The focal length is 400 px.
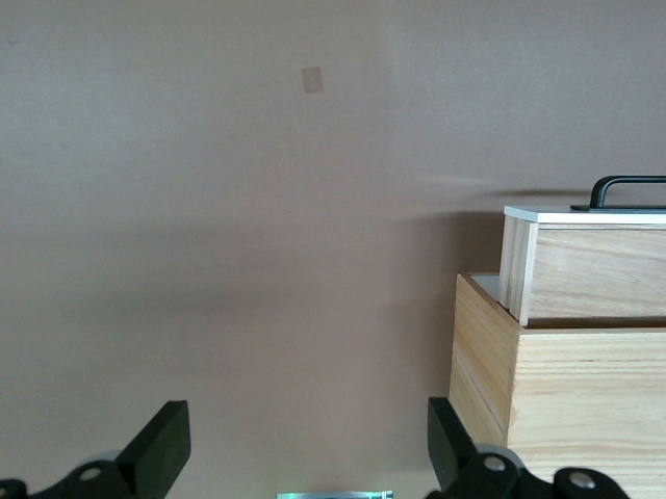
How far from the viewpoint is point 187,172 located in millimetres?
532

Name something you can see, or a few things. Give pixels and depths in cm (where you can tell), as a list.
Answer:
- cabinet [562, 385]: 41.4 cm
- drawer [584, 266]: 40.6 cm
- handle [624, 189]

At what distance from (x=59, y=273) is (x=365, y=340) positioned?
0.44 m

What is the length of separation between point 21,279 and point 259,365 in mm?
357

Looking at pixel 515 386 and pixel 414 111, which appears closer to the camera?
pixel 515 386

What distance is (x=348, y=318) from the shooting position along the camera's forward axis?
582 mm

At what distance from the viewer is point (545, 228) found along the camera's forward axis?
0.39 metres

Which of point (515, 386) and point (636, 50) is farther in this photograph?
point (636, 50)

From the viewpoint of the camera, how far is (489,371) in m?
0.47

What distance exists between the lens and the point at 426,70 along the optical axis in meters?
0.50

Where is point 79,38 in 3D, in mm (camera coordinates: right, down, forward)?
(-317, -266, 493)

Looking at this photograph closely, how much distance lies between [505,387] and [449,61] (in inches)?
15.46

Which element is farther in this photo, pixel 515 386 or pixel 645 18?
pixel 645 18

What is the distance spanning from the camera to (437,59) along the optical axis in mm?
502

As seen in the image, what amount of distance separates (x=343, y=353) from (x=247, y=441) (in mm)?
213

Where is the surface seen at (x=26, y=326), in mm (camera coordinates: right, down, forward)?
(-449, 106, 580)

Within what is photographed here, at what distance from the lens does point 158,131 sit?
1.705 ft

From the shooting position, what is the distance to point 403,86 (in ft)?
1.67
